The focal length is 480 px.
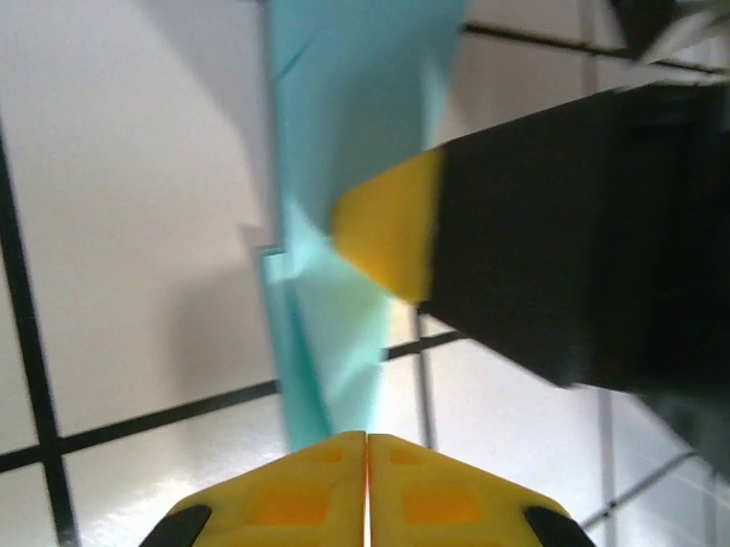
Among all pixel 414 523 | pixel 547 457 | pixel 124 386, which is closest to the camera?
pixel 414 523

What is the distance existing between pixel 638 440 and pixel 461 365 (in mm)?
128

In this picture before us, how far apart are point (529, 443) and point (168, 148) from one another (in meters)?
0.16

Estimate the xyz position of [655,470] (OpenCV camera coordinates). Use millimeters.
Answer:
(145, 99, 236)

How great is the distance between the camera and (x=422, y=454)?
7.9 centimetres

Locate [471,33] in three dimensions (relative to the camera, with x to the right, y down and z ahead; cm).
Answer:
(3.5, -7.9, 15.9)

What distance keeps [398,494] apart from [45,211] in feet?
0.29

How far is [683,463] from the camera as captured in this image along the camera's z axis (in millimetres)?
252

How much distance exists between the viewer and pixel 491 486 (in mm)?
69

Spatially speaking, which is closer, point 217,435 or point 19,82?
point 19,82

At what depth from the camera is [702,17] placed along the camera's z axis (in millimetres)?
113

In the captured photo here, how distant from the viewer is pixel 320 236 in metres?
0.13

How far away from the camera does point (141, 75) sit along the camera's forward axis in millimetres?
105

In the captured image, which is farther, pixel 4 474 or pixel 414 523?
pixel 4 474

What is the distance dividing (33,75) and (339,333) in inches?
3.59

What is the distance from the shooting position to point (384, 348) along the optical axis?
0.471ft

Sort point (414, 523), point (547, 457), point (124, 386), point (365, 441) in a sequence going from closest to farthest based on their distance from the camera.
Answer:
point (414, 523) → point (365, 441) → point (124, 386) → point (547, 457)

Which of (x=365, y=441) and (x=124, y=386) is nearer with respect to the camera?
(x=365, y=441)

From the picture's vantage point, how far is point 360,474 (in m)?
0.07

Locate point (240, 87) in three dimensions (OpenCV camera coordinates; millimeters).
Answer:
(-31, -46, 117)

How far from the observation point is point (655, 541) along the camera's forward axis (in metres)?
0.24

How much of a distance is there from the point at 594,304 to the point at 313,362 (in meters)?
0.07
